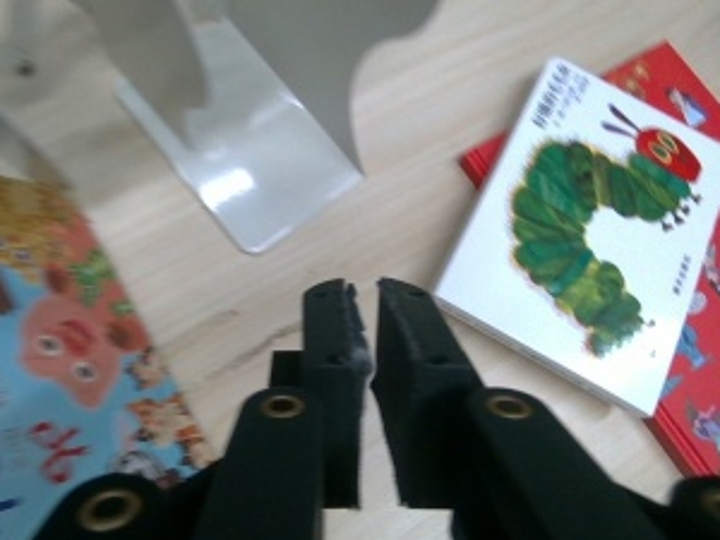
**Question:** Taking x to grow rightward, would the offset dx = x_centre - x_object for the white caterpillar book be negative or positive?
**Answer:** negative

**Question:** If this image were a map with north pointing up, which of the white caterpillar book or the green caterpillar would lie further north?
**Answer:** the green caterpillar

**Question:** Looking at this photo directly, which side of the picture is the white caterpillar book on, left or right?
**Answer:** right

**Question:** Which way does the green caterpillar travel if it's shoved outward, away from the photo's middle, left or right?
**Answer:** right

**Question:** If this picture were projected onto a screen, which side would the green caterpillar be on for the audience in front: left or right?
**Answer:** right

